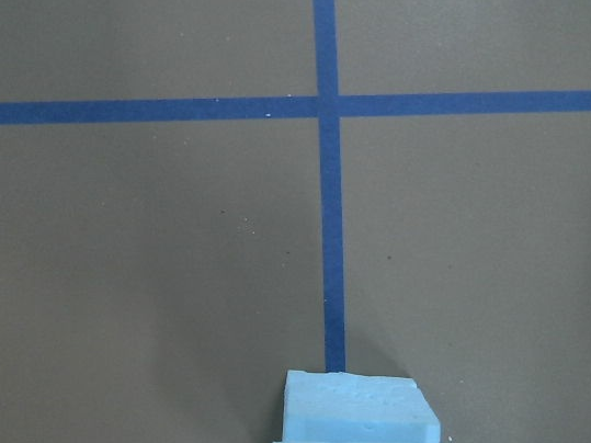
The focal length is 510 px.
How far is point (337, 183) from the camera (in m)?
0.245
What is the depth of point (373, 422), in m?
0.202
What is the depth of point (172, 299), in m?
0.243
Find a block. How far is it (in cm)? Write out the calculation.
Pixel: (329, 406)
Opposite edges: (285, 406), (430, 408)
Apparent size = √((430 − 285)² + (408 − 406)²) = 145 px
Actual size ≈ 6.1 cm
Distance = focal length × actual size ÷ apparent size = 510 × 6.1 ÷ 145 = 21.5 cm
